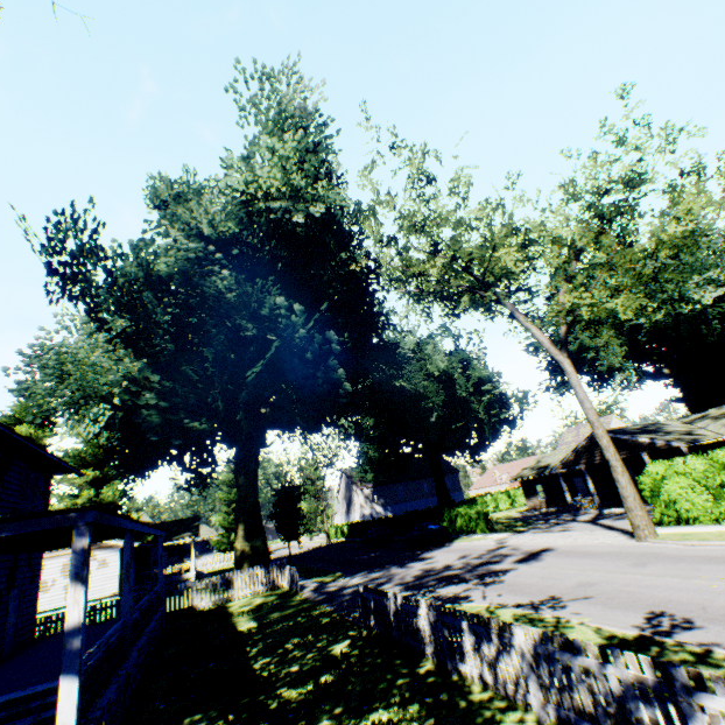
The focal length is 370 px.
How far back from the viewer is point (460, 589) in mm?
14700

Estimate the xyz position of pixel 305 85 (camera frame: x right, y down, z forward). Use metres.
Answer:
(-3.53, -17.18, 23.02)

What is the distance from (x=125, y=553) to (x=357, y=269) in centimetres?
2000

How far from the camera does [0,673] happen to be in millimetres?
11431

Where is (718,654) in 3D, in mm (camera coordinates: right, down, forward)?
(6184, 5071, 6568)

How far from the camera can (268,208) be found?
1919cm

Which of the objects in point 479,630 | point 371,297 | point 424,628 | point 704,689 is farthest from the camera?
point 371,297

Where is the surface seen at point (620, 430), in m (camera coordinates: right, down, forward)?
(19.74, 5.20, 28.79)

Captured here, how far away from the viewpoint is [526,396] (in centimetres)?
5656

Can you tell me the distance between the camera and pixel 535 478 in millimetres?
40838

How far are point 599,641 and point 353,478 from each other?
58635 mm

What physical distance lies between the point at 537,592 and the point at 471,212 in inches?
600

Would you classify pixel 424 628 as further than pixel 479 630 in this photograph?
Yes

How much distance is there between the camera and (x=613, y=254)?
20510 millimetres

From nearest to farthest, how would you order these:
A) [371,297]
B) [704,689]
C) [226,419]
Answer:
[704,689] < [226,419] < [371,297]

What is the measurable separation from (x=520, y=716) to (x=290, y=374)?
15.7 m

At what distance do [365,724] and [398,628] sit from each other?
3679 millimetres

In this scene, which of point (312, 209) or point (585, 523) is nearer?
point (312, 209)

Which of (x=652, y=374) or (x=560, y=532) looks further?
(x=652, y=374)

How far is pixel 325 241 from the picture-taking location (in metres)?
21.8

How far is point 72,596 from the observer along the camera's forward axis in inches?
242

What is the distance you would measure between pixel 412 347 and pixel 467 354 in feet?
33.9

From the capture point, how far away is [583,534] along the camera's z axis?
68.9 feet
